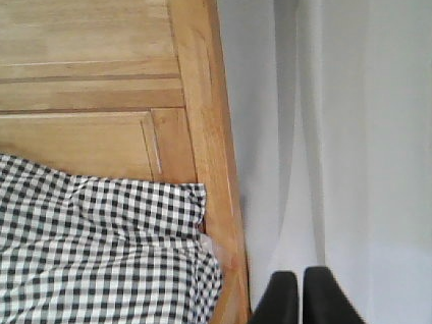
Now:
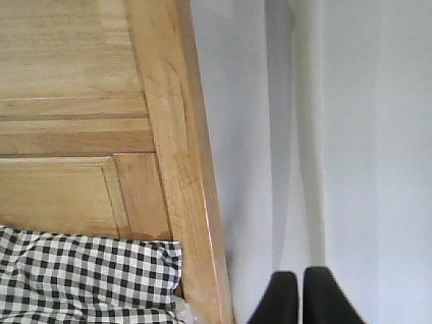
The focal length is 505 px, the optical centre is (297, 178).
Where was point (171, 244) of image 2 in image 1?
[196, 185]
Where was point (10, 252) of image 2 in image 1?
[65, 190]
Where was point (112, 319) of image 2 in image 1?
[150, 243]
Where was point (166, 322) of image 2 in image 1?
[193, 247]
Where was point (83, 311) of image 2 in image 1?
[125, 237]
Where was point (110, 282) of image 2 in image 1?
[147, 215]
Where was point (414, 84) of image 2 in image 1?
[396, 53]
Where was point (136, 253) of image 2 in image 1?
[167, 192]
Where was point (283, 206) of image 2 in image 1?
[288, 159]
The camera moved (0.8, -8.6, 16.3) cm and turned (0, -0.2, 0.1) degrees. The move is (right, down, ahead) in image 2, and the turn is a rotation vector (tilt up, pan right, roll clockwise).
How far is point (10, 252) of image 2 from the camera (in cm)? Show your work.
Match in image 1: (65, 190)
Lens distortion: small
Without the rotation = (65, 190) rotated by (0, 0.2, -0.1) degrees = (67, 190)
Disparity in y = 190 - 252 = -62 px
Pixels from centre = 190 - 178 = 12 px
Depth = (focal length * move down - pixels from centre * move ahead) / disparity = (505 * (-8.6) - 12 * 16.3) / (-62) = (-4343 - 195.6) / (-62) = -4538.6 / (-62) = 73.2 cm
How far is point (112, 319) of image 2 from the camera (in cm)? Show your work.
Match in image 1: (150, 243)
Lens distortion: small
Without the rotation = (150, 243) rotated by (0, 0.2, -0.1) degrees = (152, 243)
Disparity in y = 243 - 319 = -76 px
Pixels from centre = 243 - 178 = 65 px
Depth = (focal length * move down - pixels from centre * move ahead) / disparity = (505 * (-8.6) - 65 * 16.3) / (-76) = (-4343 - 1059.5) / (-76) = -5402.5 / (-76) = 71.1 cm
